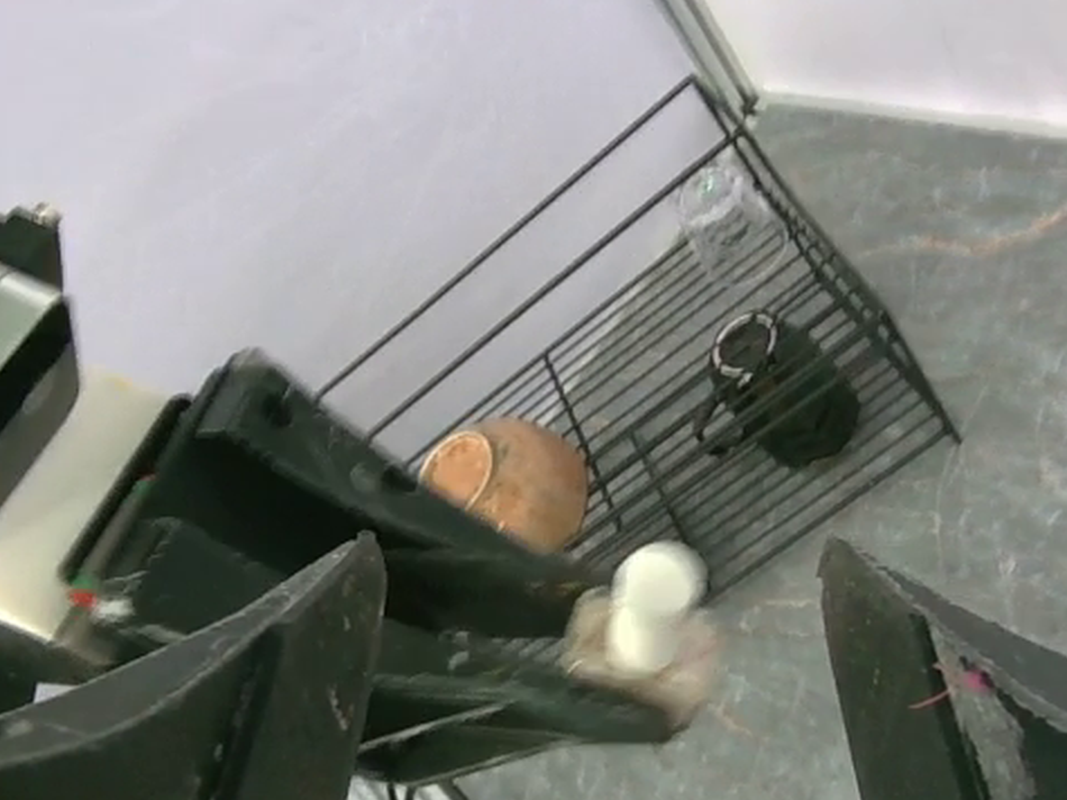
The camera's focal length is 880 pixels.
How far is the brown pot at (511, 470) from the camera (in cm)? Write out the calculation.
True size ~ 10.7 cm
Opposite edges: (448, 436), (583, 513)
Size in pixels = sqrt((583 - 448)**2 + (513 - 436)**2) = 155 px
Distance = focal length * true size / size in pixels = 880 * 10.7 / 155 = 60.7 cm
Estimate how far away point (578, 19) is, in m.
0.81
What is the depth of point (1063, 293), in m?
0.64
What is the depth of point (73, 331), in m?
0.17
